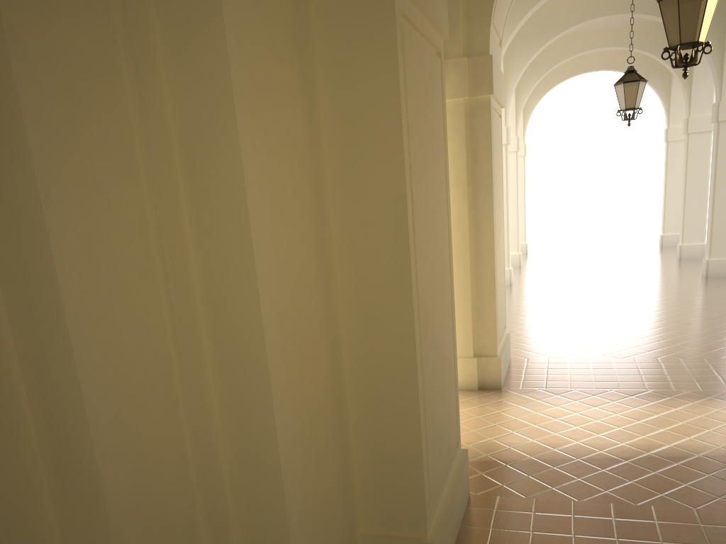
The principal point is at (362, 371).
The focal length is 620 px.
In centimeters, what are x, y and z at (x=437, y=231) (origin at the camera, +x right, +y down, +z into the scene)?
(50, -95, 421)

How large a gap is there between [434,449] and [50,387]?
254 centimetres

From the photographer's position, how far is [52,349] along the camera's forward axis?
7.11ft

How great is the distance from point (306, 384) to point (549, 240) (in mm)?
27448

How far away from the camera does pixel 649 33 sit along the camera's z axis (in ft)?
56.9

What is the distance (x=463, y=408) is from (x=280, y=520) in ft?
15.6

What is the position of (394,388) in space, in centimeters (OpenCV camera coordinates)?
(19, 11, 373)

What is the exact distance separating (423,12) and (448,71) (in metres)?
3.76

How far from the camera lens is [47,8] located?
2.03 metres

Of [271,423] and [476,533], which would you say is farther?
[476,533]

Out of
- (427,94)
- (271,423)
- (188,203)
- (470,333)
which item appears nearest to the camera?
(188,203)

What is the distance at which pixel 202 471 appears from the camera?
112 inches

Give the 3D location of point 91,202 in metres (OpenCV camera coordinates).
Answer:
(-0.97, -0.60, 2.22)

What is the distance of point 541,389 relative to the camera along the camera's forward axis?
796 cm

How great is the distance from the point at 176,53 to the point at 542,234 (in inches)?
1265

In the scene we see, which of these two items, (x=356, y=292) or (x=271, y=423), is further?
(x=356, y=292)

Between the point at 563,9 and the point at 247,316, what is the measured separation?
50.0ft

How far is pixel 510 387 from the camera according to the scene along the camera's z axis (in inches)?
321

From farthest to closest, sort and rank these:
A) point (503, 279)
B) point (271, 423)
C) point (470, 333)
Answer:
point (503, 279) → point (470, 333) → point (271, 423)

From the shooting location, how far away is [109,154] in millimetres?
2309

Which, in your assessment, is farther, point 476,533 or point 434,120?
point 476,533

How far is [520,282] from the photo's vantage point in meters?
16.8

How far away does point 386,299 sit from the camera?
11.8ft
